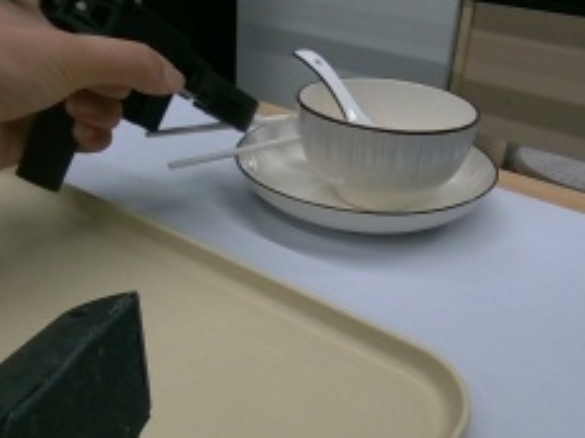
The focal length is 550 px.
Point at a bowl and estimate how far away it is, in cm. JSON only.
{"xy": [385, 161], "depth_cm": 31.2}
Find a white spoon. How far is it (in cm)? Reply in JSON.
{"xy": [319, 64], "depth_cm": 37.8}
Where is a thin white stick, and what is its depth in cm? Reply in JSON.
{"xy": [194, 161], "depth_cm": 39.3}
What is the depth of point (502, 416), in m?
0.23
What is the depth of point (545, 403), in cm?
23.5
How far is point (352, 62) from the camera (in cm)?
161.2
